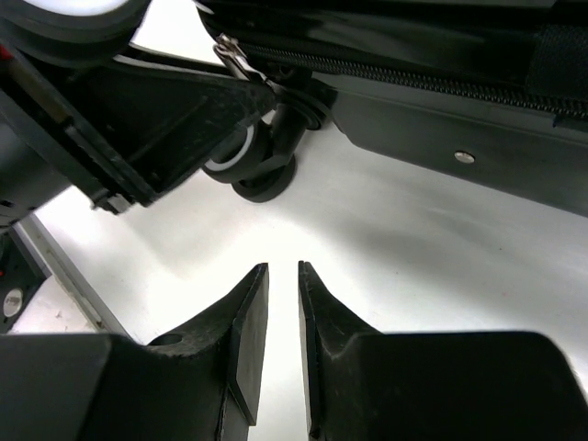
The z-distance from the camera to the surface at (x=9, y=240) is 40.1cm.
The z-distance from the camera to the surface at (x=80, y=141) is 14.8cm.
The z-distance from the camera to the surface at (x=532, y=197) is 18.7cm.
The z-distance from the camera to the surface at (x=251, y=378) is 9.2cm.
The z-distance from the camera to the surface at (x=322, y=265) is 24.1cm.
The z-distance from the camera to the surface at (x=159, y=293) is 29.7cm.
